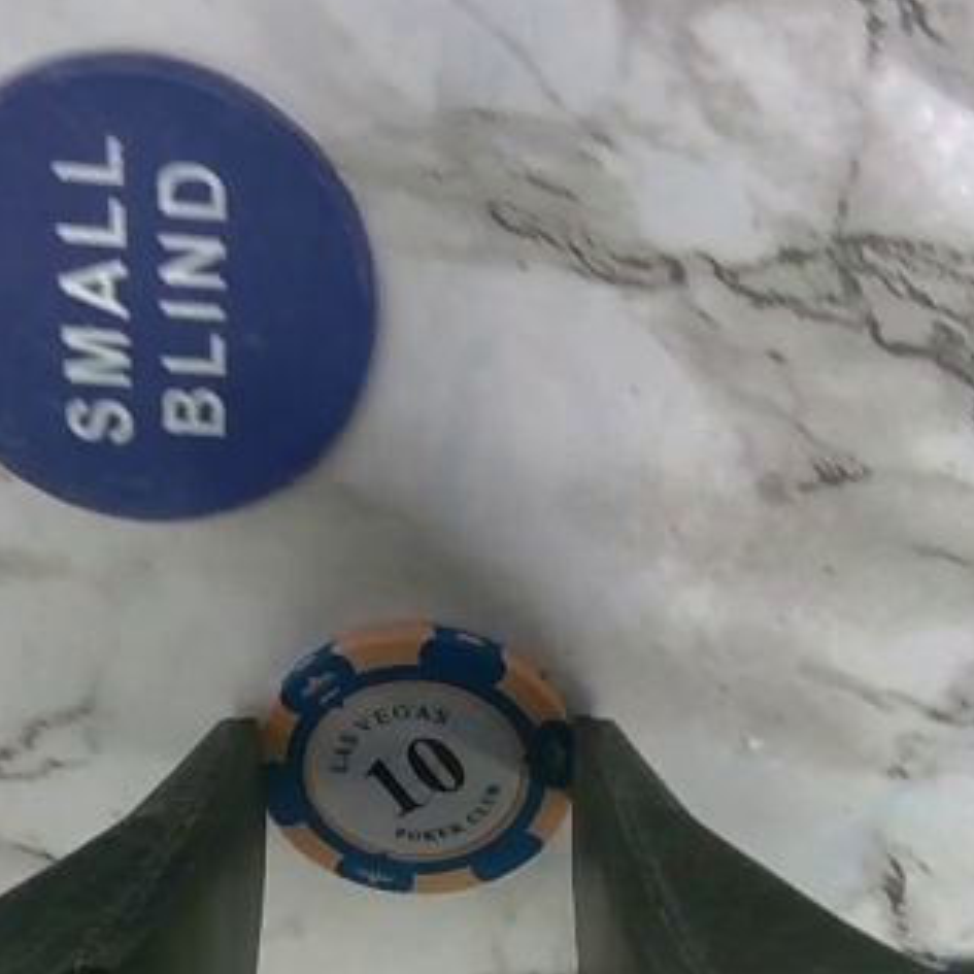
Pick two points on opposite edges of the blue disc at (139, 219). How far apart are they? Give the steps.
True size ≈ 4.7 cm
Edge pixels: (139, 54), (139, 517)
Apparent size = 517 - 54 = 463 px
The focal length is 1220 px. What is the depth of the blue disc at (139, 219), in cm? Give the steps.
Distance from the camera = focal length · true size / apparent size = 1220 · 4.7 / 463 = 12.4 cm
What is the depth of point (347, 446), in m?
0.133
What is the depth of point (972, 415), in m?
0.133
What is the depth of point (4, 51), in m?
0.113
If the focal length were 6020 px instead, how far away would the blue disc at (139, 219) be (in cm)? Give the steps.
Distance from the camera = focal length · true size / apparent size = 6020 · 4.7 / 463 = 61.1 cm
